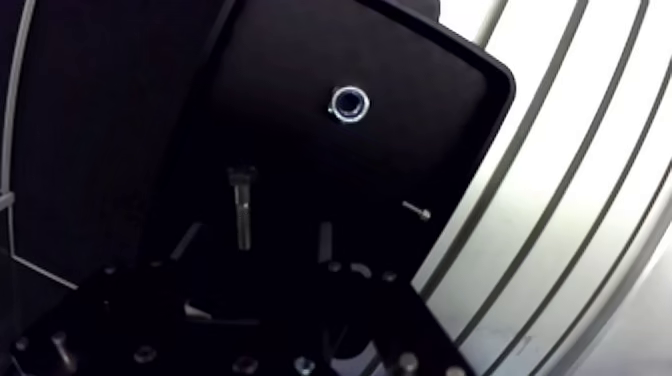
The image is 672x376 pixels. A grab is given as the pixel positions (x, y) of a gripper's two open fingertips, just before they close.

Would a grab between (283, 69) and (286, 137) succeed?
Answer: No

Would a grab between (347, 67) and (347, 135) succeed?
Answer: Yes

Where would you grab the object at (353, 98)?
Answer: [[317, 126], [377, 77]]

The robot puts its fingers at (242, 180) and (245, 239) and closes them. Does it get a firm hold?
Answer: No

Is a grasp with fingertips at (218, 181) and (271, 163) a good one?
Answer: Yes

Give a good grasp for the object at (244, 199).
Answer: [[217, 207], [270, 204]]

